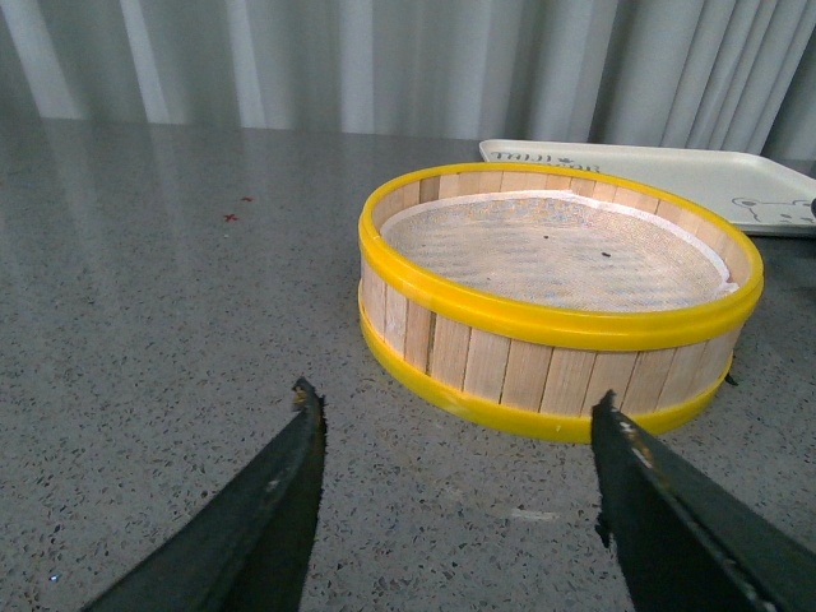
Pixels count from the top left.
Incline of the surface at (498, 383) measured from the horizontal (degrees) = 89°
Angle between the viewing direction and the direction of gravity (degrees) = 59°
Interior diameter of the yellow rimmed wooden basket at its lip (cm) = 21.2cm
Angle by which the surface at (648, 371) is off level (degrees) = 89°
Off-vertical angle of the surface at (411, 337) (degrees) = 2°
